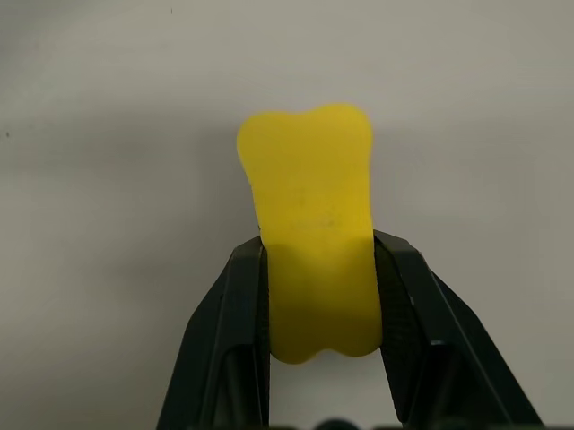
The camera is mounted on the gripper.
The eraser at x=311, y=243 sits 8.5 cm from the camera.
The estimated depth of the surface at x=304, y=348 from the camera is 8.3 cm.
The 3D distance between the surface at x=262, y=161 and the eraser at x=311, y=243 comes to 2.4 cm.
